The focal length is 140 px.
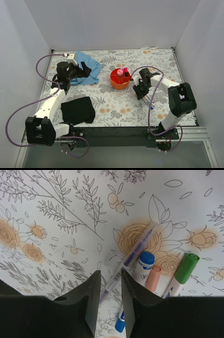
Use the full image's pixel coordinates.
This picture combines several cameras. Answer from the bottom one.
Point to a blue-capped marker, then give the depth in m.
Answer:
(145,261), 0.133 m

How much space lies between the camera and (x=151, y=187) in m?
0.109

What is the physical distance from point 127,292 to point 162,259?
69 mm

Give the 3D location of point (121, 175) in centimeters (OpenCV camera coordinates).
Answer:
(0.7, -6.4, 10.9)

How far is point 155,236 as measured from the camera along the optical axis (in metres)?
0.130

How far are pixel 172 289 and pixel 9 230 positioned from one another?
20.9cm

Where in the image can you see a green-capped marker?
(184, 268)

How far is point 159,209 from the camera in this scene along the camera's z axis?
0.117m

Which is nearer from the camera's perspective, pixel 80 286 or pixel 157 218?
pixel 80 286

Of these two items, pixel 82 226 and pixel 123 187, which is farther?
pixel 82 226

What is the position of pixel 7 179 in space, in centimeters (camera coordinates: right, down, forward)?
(-10.4, -7.5, 13.5)

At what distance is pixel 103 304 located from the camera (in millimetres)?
207

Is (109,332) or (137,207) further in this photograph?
(109,332)

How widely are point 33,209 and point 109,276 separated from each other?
11.4cm

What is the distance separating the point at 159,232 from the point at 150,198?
0.103ft

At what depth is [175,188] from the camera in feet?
0.345

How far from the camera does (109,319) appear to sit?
8.92 inches

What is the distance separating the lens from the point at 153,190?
11.0 centimetres

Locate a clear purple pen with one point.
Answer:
[136, 248]

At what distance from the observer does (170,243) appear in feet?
0.427

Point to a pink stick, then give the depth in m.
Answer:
[153, 278], 0.146 m
